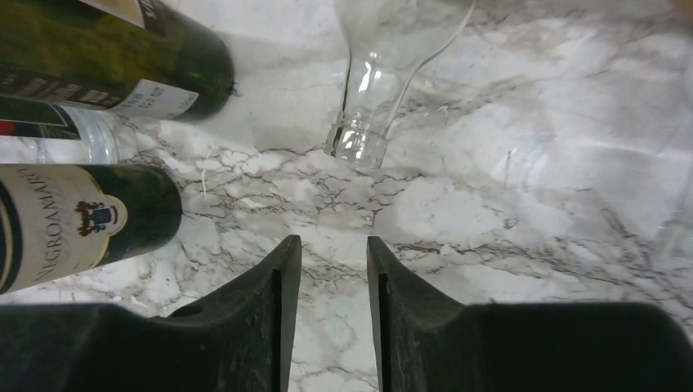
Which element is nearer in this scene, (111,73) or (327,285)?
(111,73)

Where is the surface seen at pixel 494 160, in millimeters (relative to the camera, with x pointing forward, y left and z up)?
(220, -91, 24)

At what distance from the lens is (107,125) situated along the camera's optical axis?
0.309 metres

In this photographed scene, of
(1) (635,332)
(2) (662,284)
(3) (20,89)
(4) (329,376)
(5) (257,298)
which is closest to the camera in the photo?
(1) (635,332)

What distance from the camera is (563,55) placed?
204mm

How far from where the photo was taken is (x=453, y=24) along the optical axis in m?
0.220

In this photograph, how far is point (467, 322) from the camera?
0.040 meters

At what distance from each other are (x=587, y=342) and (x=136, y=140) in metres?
0.344

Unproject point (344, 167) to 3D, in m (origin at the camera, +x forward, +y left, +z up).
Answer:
(0.249, 0.003, 0.021)

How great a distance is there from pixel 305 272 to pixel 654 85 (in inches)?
9.58

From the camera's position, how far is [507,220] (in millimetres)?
221

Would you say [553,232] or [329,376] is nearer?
[553,232]

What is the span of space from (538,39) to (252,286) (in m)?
0.214

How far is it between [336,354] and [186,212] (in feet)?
0.542

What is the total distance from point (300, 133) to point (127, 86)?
0.356 feet

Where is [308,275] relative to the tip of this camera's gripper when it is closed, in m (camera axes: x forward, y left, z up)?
(0.115, 0.024, -0.039)

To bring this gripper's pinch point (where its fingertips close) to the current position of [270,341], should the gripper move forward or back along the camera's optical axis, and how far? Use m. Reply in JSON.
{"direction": "back", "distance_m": 0.053}

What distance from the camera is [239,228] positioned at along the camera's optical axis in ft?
0.914

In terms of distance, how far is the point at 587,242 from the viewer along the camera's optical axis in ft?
0.685

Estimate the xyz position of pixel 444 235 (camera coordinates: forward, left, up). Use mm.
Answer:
(233, -63, -24)

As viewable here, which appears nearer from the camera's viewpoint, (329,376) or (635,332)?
(635,332)

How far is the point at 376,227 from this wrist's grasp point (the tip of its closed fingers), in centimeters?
10.0

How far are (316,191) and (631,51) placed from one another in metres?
0.205

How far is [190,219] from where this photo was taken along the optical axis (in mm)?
292

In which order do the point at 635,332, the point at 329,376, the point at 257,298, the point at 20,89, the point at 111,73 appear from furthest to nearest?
the point at 329,376
the point at 111,73
the point at 20,89
the point at 257,298
the point at 635,332

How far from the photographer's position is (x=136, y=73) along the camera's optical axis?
0.189 meters

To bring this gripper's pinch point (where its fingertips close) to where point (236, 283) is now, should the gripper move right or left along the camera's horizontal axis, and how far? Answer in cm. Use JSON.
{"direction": "left", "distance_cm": 2.5}
